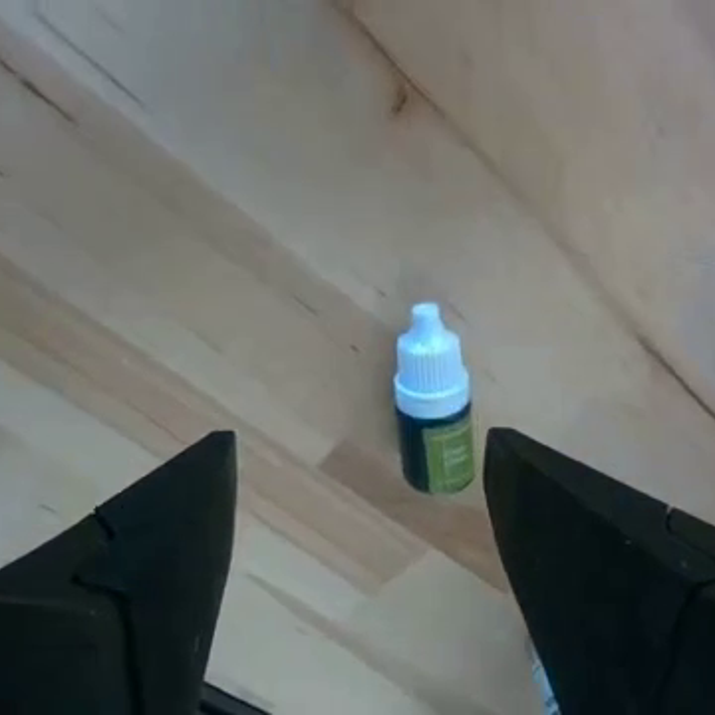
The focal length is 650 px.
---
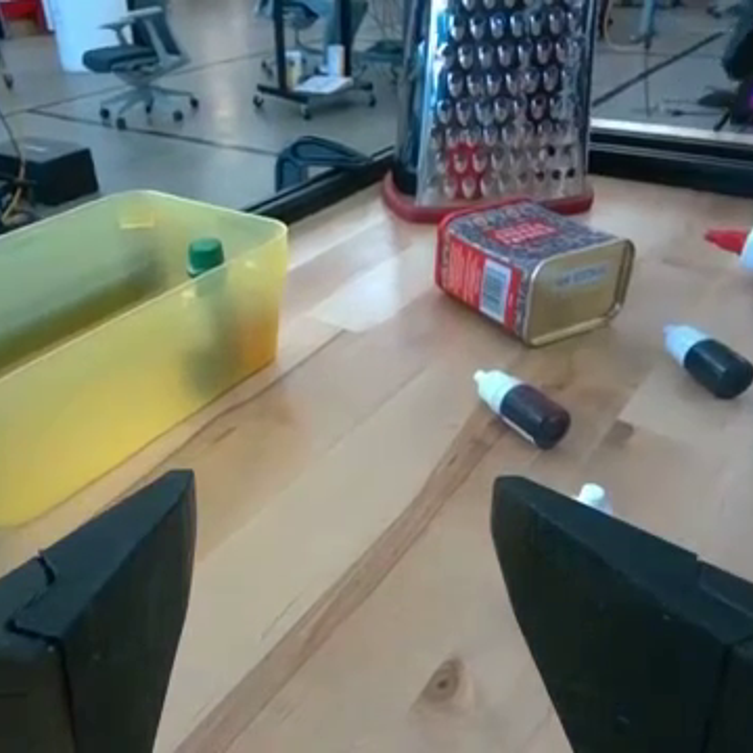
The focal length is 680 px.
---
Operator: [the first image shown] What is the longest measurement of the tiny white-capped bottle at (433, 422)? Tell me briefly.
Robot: close to 0.048 m
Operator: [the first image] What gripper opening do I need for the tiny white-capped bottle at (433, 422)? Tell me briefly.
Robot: The tiny white-capped bottle at (433, 422): about 0.018 m.
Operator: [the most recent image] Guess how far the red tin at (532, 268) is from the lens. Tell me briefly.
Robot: Close to 0.322 m.
